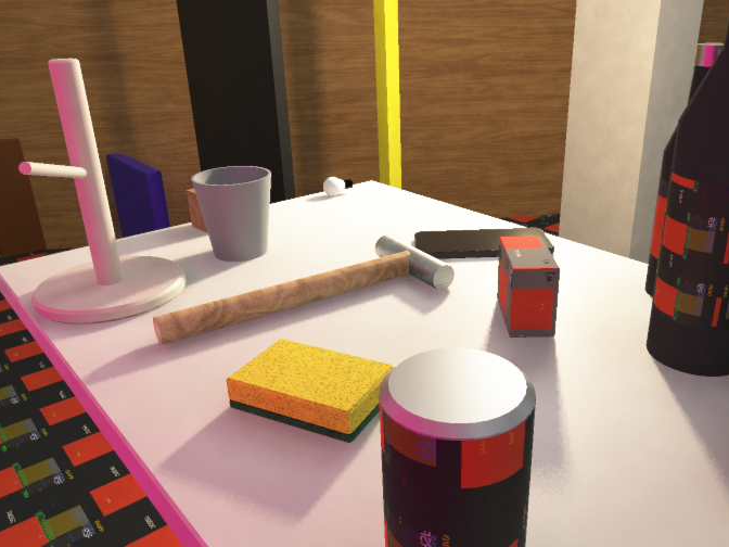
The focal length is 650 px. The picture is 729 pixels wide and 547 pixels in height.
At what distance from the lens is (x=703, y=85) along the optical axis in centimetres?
43.6

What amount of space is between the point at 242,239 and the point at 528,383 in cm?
51.2

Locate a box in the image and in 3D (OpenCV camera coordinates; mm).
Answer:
[527,287], at (136, 11, 533)

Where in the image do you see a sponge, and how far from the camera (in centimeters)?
[309,389], 45.1 centimeters

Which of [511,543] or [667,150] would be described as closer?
[511,543]

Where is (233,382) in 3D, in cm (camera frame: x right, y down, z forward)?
(-9.2, 7.7, 46.7)

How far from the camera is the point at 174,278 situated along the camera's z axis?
67.2cm

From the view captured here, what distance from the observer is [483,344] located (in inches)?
21.44

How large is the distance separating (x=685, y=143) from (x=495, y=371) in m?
0.272

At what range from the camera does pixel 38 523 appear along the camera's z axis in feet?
4.747

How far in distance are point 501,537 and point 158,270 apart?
0.516 meters

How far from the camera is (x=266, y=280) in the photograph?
0.692 meters

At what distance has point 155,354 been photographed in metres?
0.558

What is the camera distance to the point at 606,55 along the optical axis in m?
2.072

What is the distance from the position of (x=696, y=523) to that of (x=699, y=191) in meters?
0.222

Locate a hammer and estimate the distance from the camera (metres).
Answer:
(306,290), 0.619 metres

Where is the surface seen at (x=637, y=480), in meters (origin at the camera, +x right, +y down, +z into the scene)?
(0.165, 0.125, 0.383)

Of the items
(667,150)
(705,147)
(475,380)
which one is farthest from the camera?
(667,150)

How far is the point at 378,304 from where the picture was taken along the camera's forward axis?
62.6cm
